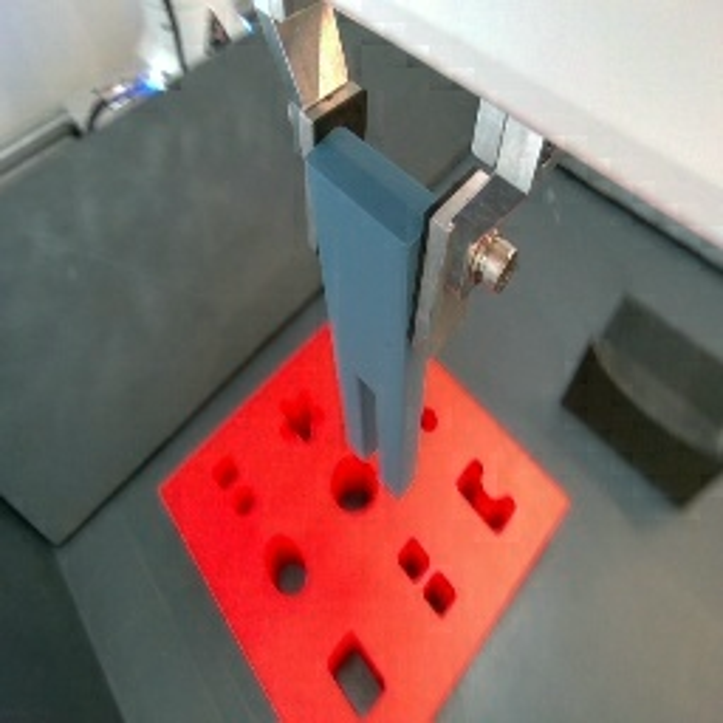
Operator: Is the surface at 354,306 nearer the camera than the surface at 173,114, or is it the reverse?
Robot: The surface at 354,306 is closer to the camera.
Operator: Is the surface at 91,94 nearer the camera than the surface at 478,580, or is it the reverse?
Robot: The surface at 478,580 is closer to the camera.
Operator: Is the surface at 97,453 nearer the camera than the surface at 283,602, or is it the reverse?
Robot: The surface at 283,602 is closer to the camera.
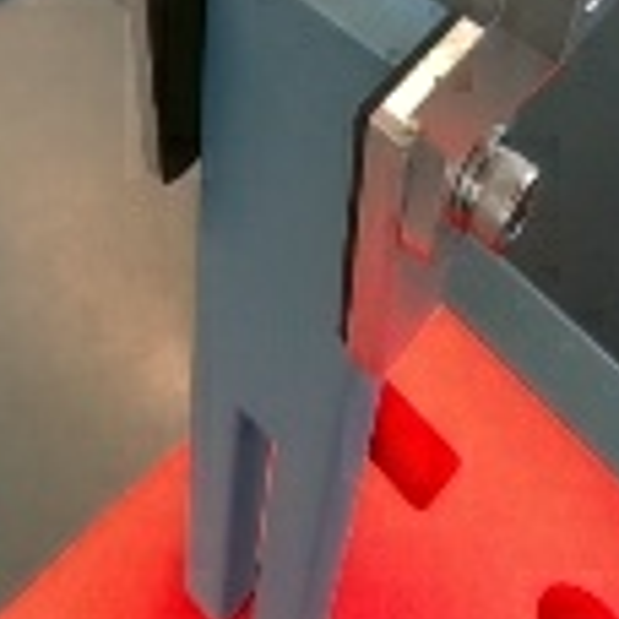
Operator: Is the surface at 301,551 nearer the camera than the surface at 62,84, or is it the reverse?
Robot: The surface at 301,551 is closer to the camera.
Operator: Is the surface at 290,583 nearer the camera than the surface at 377,502, or is it the reverse?
Robot: The surface at 290,583 is closer to the camera.
Operator: Is the surface at 409,225 nearer the camera than the surface at 192,219, or is it the reverse?
Robot: The surface at 409,225 is closer to the camera.
